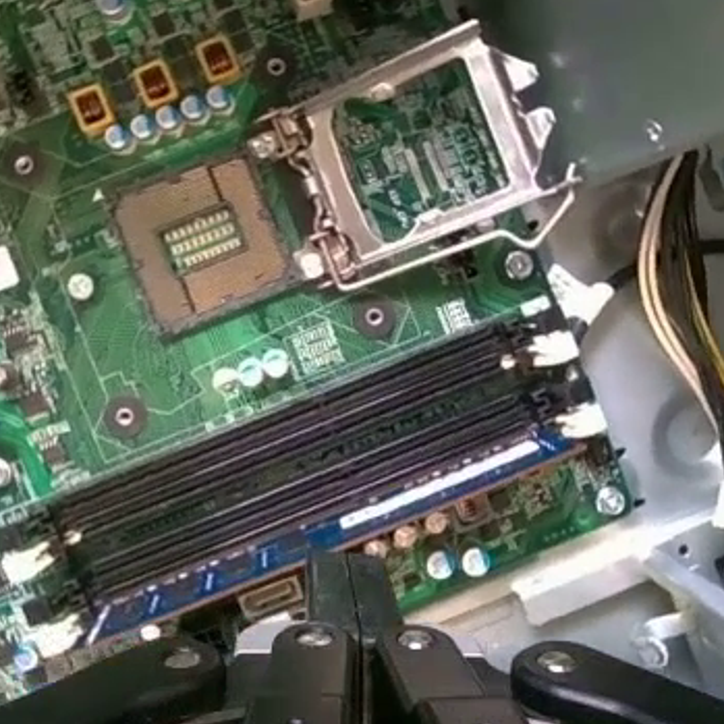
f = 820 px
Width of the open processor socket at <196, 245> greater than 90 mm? No
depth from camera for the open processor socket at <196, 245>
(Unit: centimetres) 22.8 cm
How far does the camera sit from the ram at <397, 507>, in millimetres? 204 mm
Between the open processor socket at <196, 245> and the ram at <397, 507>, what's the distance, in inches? 3.5 in
